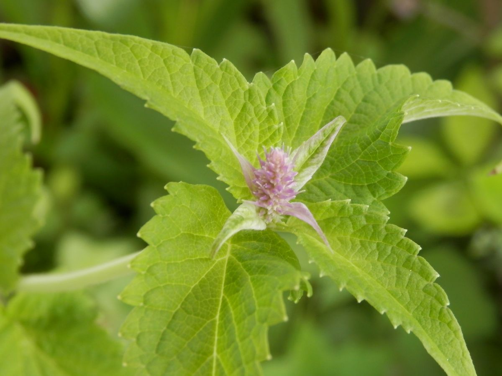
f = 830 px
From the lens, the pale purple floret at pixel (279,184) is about fifteen centimetres away.
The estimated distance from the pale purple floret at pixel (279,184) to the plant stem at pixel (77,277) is five centimetres.
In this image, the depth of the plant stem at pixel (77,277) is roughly eighteen centimetres.
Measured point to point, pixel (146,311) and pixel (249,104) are four centimetres apart.
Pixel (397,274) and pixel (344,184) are two centimetres apart.
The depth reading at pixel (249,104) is sixteen centimetres.
